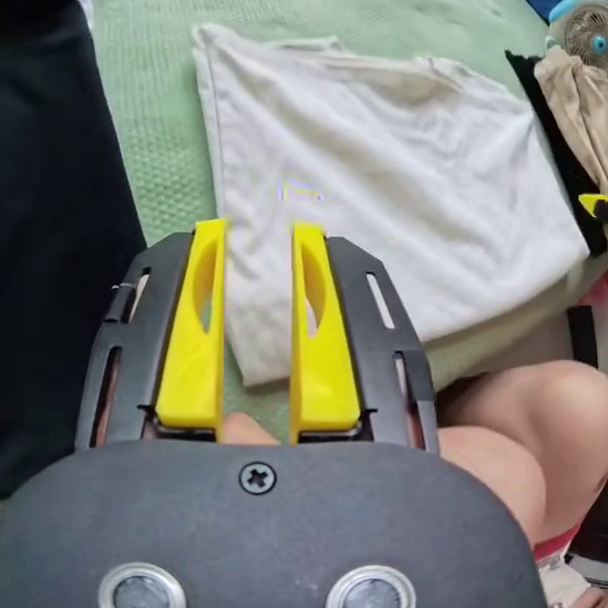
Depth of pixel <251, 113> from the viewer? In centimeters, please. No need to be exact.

About 23 cm

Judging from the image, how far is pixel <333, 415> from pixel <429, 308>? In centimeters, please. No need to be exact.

About 25 cm

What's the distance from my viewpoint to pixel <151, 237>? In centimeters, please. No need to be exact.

About 21 cm

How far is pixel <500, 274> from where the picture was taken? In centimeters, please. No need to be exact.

About 33 cm

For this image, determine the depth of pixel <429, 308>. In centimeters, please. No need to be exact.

About 29 cm

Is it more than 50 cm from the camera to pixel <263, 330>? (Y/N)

N

